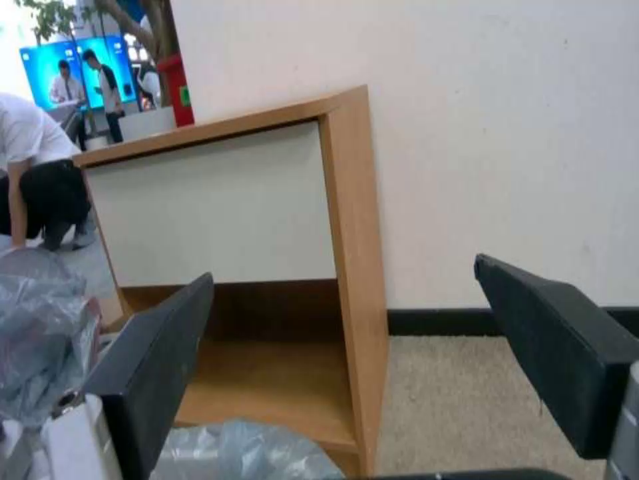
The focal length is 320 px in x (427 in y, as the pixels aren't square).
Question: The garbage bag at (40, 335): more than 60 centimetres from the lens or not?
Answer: yes

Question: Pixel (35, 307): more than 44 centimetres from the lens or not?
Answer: yes

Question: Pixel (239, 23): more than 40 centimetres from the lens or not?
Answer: yes

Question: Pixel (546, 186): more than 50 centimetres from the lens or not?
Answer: yes

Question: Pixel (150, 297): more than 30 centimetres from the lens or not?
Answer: yes

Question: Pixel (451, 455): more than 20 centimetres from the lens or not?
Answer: yes

